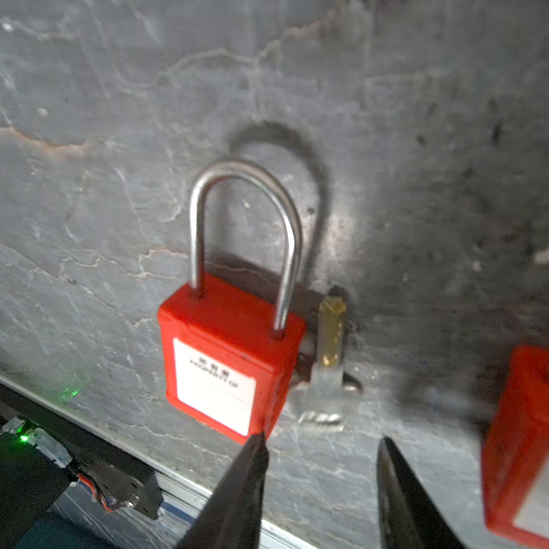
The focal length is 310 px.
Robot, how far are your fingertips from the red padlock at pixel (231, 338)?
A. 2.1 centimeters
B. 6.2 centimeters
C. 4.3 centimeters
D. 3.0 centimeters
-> C
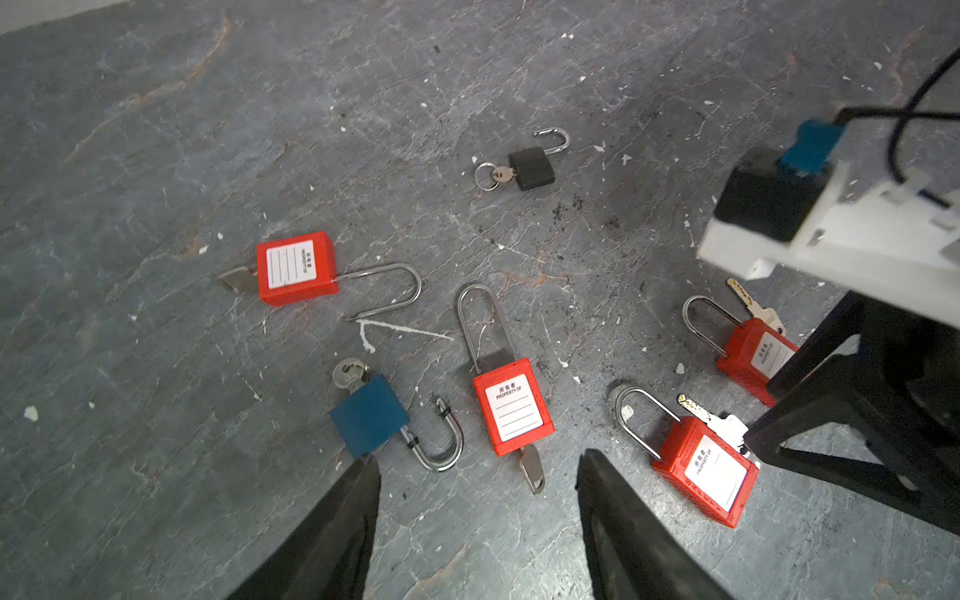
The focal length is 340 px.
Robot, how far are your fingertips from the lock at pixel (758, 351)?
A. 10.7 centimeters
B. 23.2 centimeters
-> B
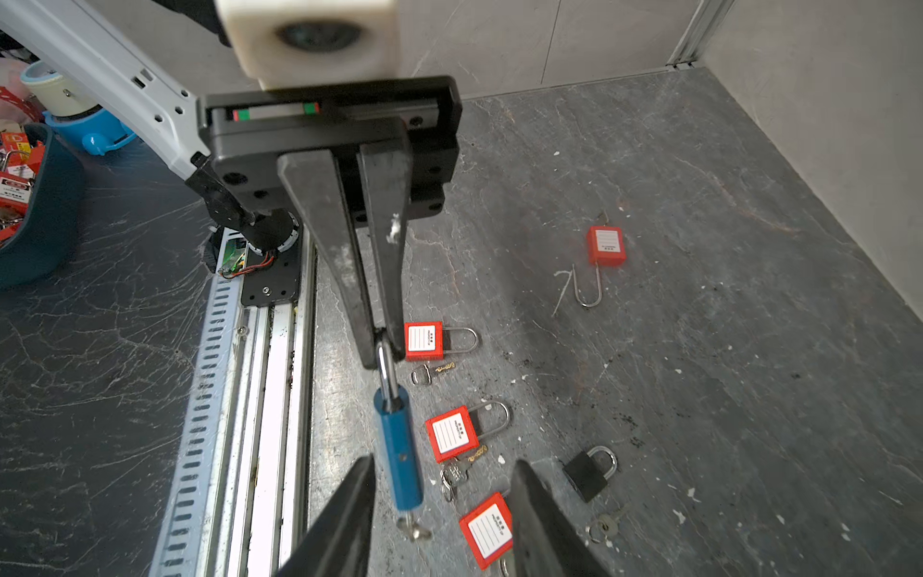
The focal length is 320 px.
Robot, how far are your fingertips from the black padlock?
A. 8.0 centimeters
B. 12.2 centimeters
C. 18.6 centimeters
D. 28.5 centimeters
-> D
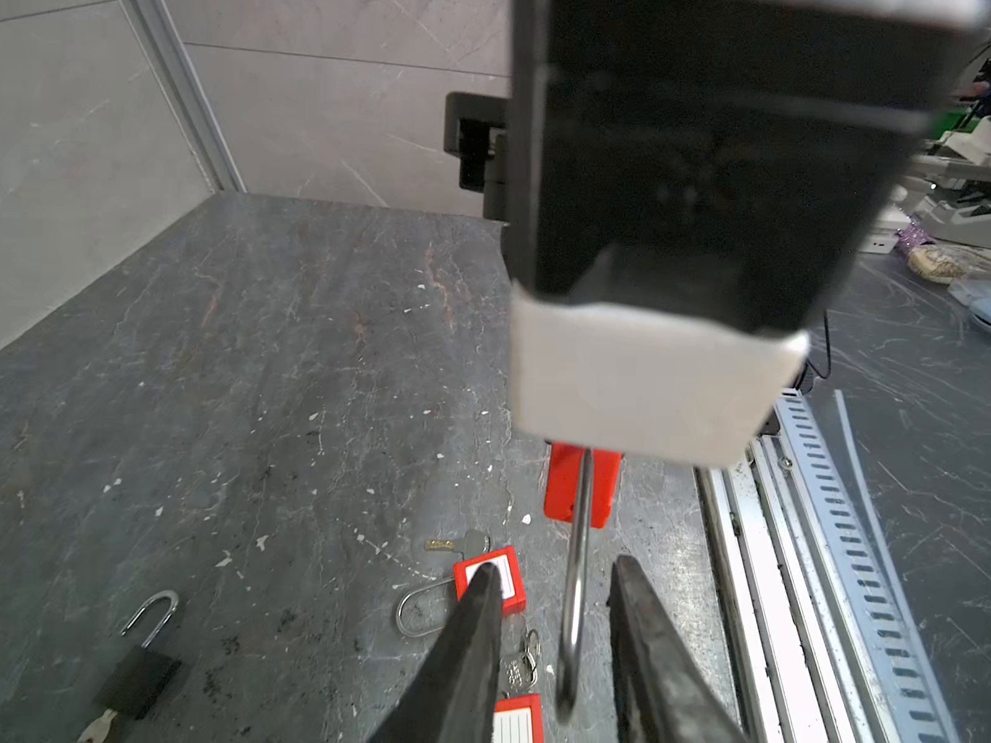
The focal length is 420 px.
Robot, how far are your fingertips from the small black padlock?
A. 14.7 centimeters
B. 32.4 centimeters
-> B
